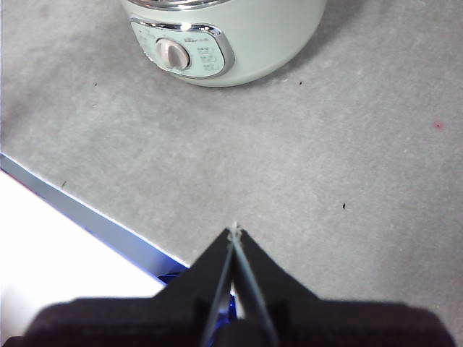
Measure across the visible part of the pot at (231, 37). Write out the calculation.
Actual size ≈ 19.6 cm
Edge pixels: (139, 44), (306, 44)
Size in the image = 306 - 139 = 167 px
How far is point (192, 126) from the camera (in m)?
0.41
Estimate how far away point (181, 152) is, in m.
0.40
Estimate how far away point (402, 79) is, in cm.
37.3
